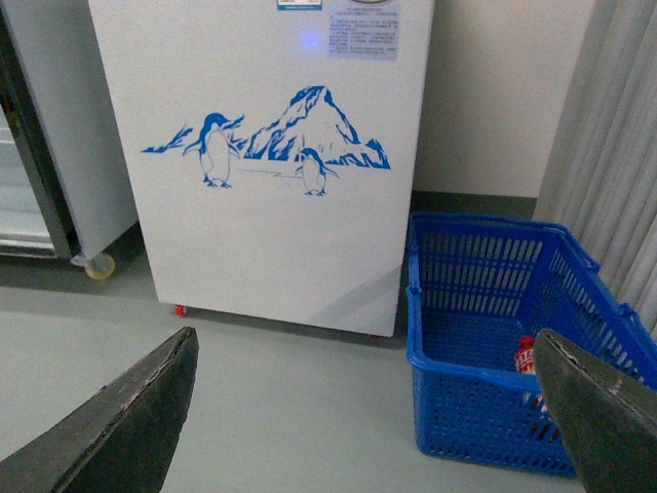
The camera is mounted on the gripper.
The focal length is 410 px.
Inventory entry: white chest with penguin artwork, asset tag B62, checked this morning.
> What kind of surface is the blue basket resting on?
A plain grey floor
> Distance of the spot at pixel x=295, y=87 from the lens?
about 0.612 m
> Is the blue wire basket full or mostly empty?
The blue basket looks mostly empty, with only a few things visible at one side.
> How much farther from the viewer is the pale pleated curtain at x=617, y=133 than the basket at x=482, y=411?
about 0.173 m
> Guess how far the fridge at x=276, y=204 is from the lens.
about 0.717 m
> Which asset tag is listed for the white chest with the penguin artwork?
B62
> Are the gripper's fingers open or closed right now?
Open, spread wide apart
